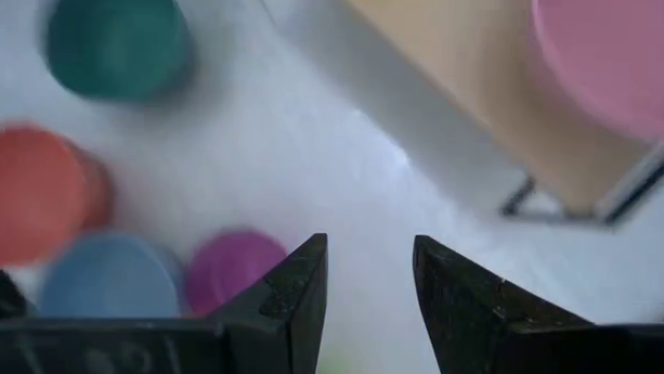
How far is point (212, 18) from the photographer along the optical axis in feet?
1.343

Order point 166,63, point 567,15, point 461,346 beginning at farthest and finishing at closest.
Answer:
point 166,63 → point 567,15 → point 461,346

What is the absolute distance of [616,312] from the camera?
368 millimetres

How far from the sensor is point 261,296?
0.067 metres

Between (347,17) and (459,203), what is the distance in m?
0.243

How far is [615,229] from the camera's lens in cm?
36.9

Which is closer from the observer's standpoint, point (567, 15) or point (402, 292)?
point (567, 15)

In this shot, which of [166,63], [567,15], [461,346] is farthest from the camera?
[166,63]

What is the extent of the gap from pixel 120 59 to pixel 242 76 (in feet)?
0.463

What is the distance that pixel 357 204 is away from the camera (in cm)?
39.2

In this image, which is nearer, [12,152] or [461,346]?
[461,346]

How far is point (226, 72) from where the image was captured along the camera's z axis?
0.407m

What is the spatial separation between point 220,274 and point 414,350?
235 mm

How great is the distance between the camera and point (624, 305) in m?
0.368

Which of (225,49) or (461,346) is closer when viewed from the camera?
(461,346)

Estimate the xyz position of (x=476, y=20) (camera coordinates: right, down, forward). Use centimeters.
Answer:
(10.0, -11.6, 23.9)

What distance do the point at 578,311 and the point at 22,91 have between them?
27.45 inches

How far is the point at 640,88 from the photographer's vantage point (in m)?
0.209

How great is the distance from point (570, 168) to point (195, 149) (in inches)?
14.46

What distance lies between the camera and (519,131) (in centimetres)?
23.4

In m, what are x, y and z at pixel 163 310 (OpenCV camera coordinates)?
(-0.190, 0.139, 0.391)

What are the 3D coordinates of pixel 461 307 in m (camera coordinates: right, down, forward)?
(0.026, 0.024, 0.070)

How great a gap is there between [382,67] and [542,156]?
0.702ft
